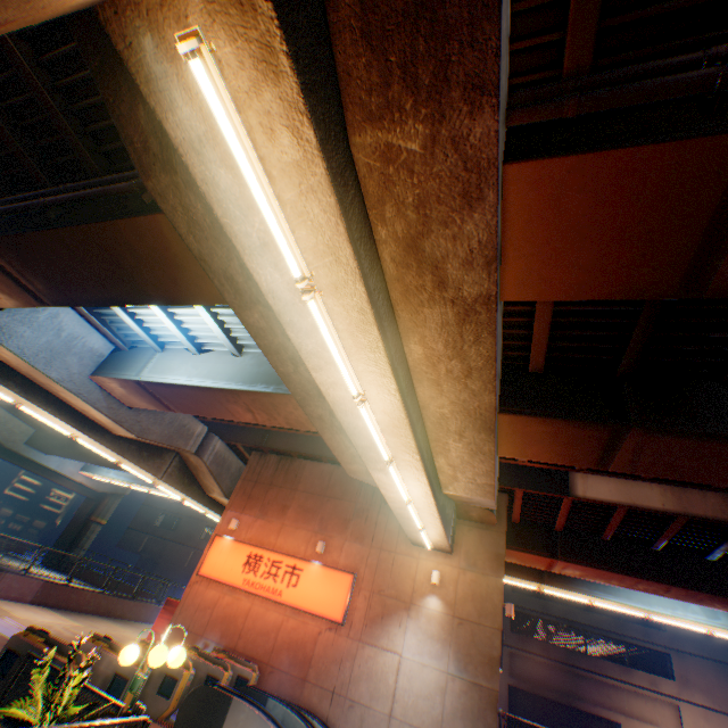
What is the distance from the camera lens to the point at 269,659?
12859 millimetres

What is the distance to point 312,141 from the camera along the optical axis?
10.3 ft

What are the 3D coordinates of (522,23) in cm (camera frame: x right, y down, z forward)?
(195, -419, 448)

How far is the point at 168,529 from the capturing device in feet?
148

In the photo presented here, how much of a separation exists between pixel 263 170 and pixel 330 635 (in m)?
14.8

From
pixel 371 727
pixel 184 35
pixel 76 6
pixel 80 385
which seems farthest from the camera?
pixel 80 385

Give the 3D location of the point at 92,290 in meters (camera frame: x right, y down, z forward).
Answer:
(-6.54, -1.77, 8.78)

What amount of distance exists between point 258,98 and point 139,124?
2.33 m

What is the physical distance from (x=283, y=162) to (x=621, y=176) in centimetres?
363

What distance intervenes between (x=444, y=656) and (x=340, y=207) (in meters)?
13.9

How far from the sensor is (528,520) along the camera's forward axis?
1666 centimetres

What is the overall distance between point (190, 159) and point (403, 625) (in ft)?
47.4

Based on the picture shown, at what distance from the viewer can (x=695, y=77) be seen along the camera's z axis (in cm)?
361

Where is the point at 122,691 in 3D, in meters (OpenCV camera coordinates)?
(-5.33, 7.21, 8.02)

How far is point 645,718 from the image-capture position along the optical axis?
2612cm

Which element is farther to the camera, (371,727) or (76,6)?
(371,727)

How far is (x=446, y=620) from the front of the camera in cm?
1225

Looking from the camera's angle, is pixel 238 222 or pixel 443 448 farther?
pixel 443 448

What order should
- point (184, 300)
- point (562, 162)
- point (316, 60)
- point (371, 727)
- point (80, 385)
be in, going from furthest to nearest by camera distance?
point (80, 385), point (371, 727), point (184, 300), point (562, 162), point (316, 60)

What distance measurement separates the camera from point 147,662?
8.45 m

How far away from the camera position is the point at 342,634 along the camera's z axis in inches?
503

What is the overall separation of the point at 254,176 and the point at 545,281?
4116 mm

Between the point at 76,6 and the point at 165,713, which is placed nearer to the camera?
the point at 76,6
